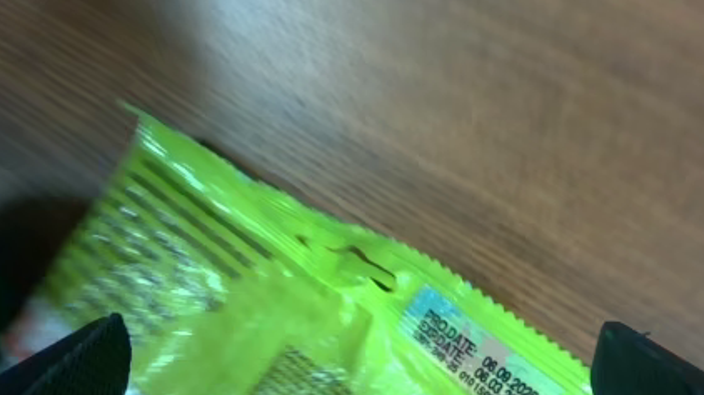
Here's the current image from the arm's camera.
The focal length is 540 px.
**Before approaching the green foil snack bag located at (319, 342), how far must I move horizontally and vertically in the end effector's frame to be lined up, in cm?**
1.1 centimeters left and 3.5 centimeters down

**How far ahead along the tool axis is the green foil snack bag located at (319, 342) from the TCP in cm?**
roughly 3.7 centimeters

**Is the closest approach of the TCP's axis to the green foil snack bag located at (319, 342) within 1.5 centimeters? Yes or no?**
no

